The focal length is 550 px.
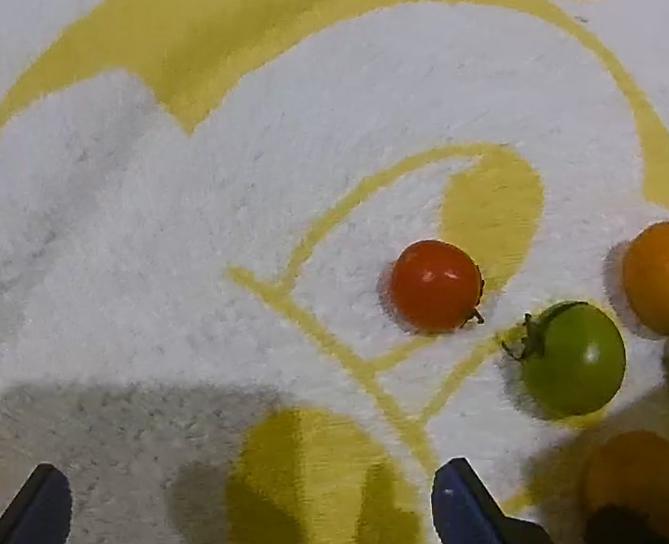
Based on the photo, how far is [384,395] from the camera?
0.520ft

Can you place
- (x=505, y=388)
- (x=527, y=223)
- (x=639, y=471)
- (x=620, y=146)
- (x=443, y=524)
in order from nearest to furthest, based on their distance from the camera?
(x=443, y=524) → (x=639, y=471) → (x=505, y=388) → (x=527, y=223) → (x=620, y=146)

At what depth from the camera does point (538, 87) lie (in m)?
0.218

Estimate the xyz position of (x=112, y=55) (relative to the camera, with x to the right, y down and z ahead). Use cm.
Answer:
(-8.3, -8.7, 19.0)

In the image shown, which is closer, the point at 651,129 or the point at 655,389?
the point at 655,389

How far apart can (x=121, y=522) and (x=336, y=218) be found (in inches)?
4.52

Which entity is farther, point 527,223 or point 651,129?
point 651,129

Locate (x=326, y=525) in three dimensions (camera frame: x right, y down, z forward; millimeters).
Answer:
(-1, 70, 141)

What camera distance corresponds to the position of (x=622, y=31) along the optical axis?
24.6 centimetres

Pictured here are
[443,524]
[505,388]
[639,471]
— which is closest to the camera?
[443,524]

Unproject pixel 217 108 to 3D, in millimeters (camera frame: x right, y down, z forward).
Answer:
(-40, -59, 189)

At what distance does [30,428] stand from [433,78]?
0.633 feet

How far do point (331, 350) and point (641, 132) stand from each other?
178mm

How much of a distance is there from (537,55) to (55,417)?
0.241 metres

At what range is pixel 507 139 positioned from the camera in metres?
0.204

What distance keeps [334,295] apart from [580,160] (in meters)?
0.121

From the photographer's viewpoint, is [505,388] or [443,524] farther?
[505,388]

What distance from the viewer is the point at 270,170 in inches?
7.17

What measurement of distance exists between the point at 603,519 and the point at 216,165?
165mm

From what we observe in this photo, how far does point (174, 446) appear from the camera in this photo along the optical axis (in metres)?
0.143

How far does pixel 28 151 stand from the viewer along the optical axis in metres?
0.171

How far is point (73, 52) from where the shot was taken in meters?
0.189

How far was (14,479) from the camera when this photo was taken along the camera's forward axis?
0.131m
